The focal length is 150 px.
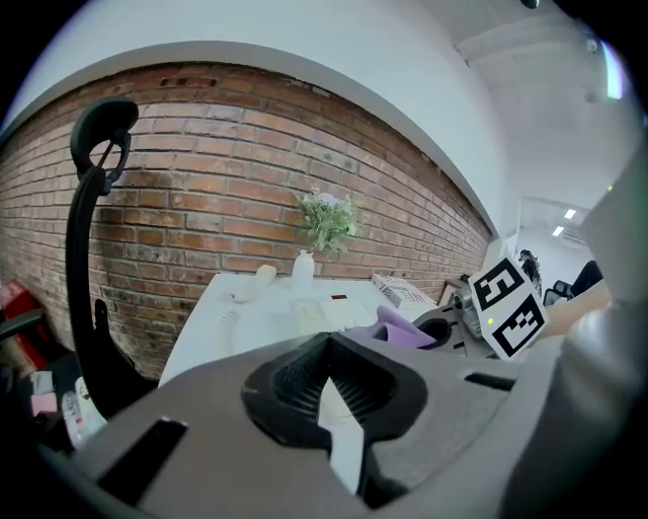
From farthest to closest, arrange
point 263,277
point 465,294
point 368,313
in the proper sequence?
1. point 263,277
2. point 368,313
3. point 465,294

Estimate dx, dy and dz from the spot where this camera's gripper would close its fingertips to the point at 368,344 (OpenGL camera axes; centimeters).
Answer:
(1.8, 0.2, 2.7)

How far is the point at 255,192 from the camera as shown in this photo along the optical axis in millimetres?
426

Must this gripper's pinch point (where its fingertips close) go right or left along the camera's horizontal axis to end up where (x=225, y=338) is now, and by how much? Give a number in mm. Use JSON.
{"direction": "left", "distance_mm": 176}

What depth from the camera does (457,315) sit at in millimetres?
154

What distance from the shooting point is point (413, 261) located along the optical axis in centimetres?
82.2

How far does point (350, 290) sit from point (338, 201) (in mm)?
322

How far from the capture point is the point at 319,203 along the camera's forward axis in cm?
39.6

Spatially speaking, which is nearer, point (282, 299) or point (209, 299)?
point (209, 299)

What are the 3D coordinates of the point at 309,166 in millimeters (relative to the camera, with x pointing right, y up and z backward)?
(-53, 309, -466)

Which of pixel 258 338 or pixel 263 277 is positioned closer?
pixel 258 338

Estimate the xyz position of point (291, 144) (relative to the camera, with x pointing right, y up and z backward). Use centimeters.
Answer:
(-11.0, 37.0, -42.1)

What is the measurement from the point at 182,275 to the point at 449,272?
1.682 meters

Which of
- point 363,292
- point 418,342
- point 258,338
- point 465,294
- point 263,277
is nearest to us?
point 465,294

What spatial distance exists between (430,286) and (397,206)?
2.407ft

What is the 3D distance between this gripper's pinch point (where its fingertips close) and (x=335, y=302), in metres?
0.197

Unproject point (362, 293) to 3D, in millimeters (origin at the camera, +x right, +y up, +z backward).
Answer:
(140, -129, -549)

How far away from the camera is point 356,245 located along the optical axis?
63.0cm

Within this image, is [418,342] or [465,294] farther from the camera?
[418,342]

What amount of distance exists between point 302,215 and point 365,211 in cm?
26.2

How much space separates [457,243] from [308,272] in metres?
1.306

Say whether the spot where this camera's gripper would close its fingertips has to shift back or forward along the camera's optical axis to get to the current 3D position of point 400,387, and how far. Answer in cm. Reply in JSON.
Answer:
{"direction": "back", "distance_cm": 6.7}

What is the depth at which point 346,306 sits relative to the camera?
0.301 meters

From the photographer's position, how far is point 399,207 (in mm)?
667

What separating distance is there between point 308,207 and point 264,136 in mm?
271

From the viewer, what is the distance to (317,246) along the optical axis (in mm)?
425

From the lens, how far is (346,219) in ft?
1.372
